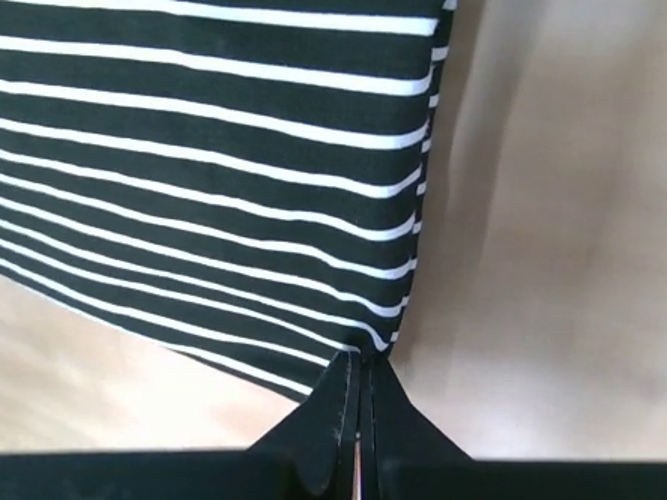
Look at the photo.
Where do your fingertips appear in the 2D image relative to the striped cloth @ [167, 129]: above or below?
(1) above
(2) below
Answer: 2
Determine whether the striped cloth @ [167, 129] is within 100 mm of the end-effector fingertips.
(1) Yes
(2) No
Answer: 1
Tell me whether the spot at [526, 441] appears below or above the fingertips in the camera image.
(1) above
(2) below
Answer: 2
